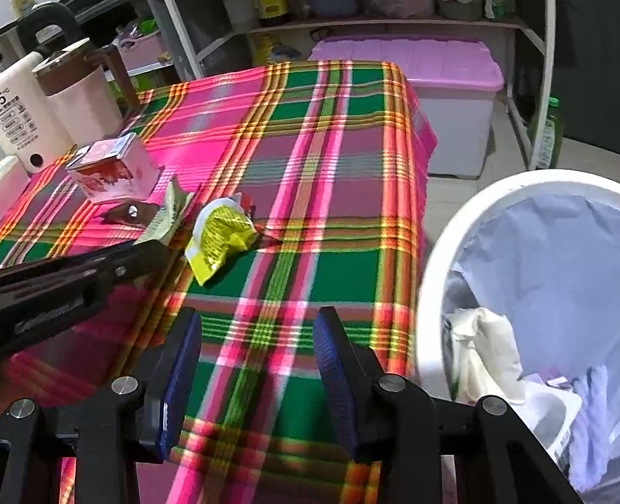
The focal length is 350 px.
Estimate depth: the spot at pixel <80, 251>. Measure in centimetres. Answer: ~24.9 cm.
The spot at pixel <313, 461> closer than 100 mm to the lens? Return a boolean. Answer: False
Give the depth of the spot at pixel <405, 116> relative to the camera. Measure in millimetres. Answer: ~298 mm.
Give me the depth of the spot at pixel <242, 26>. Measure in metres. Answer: ~1.019 m.
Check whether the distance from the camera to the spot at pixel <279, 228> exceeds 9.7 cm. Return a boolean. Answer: True
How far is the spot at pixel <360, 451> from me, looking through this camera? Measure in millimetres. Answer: ~71 mm.
